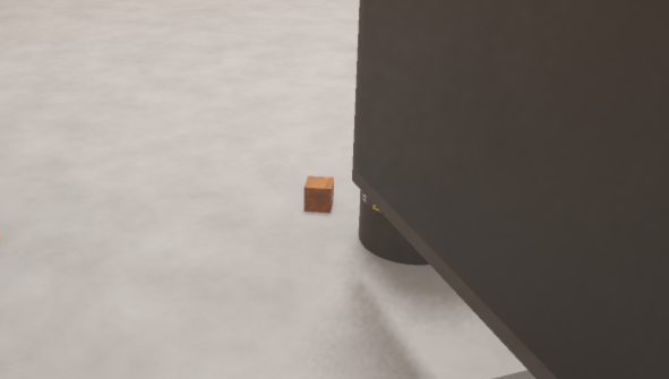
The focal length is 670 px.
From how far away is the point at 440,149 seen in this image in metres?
0.352

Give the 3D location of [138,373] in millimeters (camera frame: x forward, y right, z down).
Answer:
(402, -121, 114)

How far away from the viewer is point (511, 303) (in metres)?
0.311

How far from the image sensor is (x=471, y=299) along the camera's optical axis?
13.56 inches

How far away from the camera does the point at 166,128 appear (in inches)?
30.34

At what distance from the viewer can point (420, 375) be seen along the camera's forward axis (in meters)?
0.411

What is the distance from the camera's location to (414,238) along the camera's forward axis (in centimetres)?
39.6

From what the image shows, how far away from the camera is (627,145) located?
9.17 inches

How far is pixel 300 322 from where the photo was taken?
17.82 inches

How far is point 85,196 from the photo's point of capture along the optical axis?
61.3 cm
